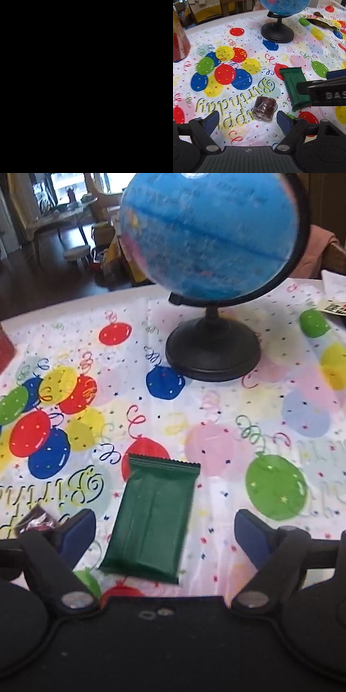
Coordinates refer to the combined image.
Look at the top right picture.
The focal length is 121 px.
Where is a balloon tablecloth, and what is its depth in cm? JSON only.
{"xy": [232, 29], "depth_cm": 33.6}
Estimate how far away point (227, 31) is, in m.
0.332
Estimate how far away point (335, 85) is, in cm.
9.3
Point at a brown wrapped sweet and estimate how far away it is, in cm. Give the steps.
Location: (264, 108)
Opposite edges: (254, 104), (274, 113)
Span in pixels = √((274 - 254)² + (113 - 104)²) = 22 px
Actual span ≈ 3.4 cm
Depth = focal length × actual span / span in pixels = 121 × 3.4 / 22 = 18.7 cm
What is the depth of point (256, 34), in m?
0.319
